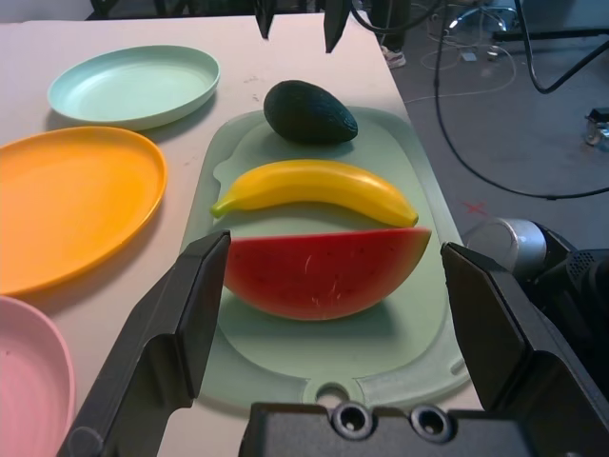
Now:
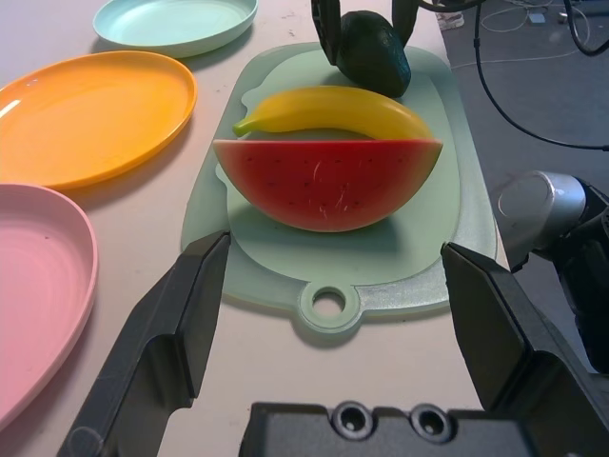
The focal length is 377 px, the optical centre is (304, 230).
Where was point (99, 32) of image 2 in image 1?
[54, 107]
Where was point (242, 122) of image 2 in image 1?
[219, 202]
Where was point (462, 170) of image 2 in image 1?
[441, 238]
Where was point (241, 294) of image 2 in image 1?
[238, 400]
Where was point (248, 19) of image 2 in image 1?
[212, 87]
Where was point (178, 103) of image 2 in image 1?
[147, 181]
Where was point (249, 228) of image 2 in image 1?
[238, 320]
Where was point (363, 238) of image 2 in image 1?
[356, 322]
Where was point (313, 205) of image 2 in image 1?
[306, 297]
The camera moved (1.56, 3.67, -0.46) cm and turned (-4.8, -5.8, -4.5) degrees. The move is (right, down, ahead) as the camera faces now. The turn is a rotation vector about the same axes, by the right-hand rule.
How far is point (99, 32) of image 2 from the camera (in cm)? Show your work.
In image 1: (54, 107)
Lens distortion: small
Corrected for the turn = (54, 107) rotated by (4.8, 5.8, 4.5) degrees = (110, 62)
Parallax in y = 62 − 32 = 30 px
Pixels from centre = 62 − 230 = -168 px
Depth = (focal length × move down − pixels from centre × move ahead) / parallax = (377 × 3.67 − (-168) × (-0.46)) / 30 = (1383.59 − 77.28) / 30 = 1306.31 / 30 = 43.5 cm
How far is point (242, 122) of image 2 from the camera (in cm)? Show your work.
In image 1: (219, 202)
Lens distortion: small
Corrected for the turn = (219, 202) rotated by (4.8, 5.8, 4.5) degrees = (261, 166)
Parallax in y = 166 − 122 = 44 px
Pixels from centre = 166 − 230 = -64 px
Depth = (focal length × move down − pixels from centre × move ahead) / parallax = (377 × 3.67 − (-64) × (-0.46)) / 44 = (1383.59 − 29.44) / 44 = 1354.15 / 44 = 30.8 cm
